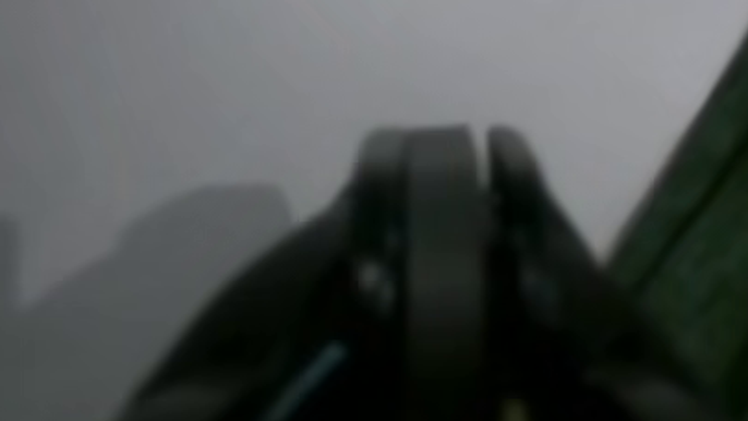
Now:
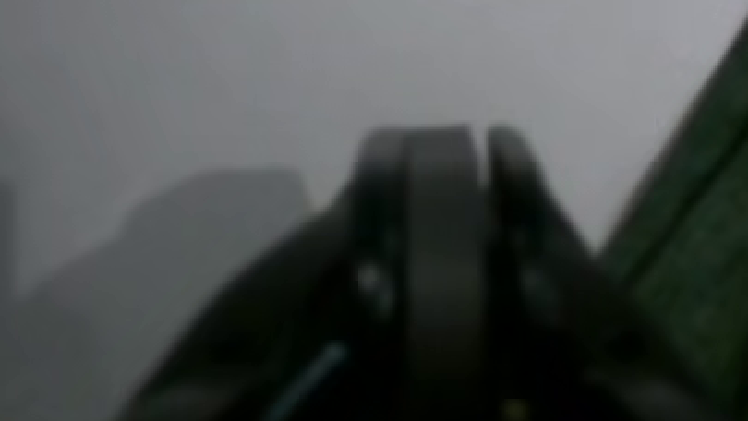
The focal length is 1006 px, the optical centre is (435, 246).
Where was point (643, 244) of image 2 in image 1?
[631, 277]
